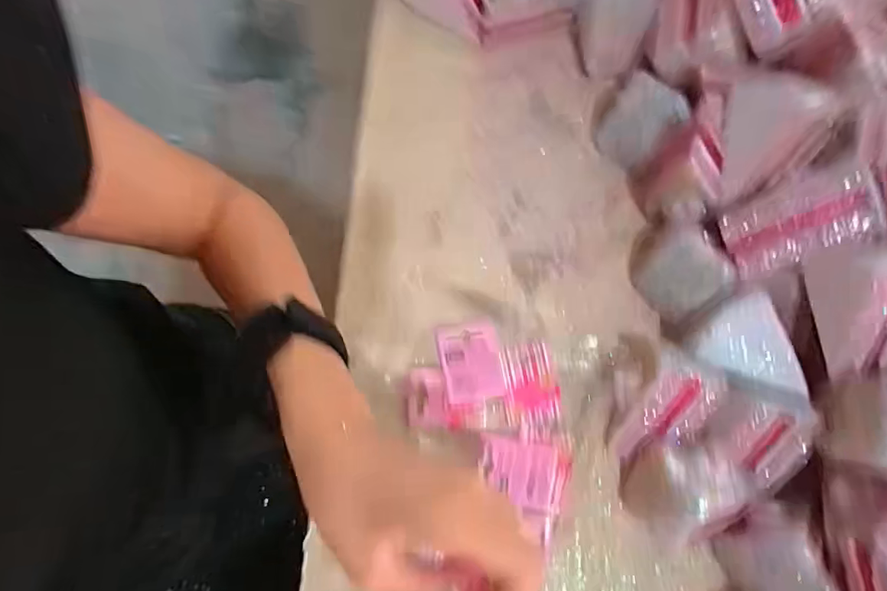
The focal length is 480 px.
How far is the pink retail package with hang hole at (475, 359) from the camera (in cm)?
37.0
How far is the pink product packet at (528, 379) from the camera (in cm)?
37.2
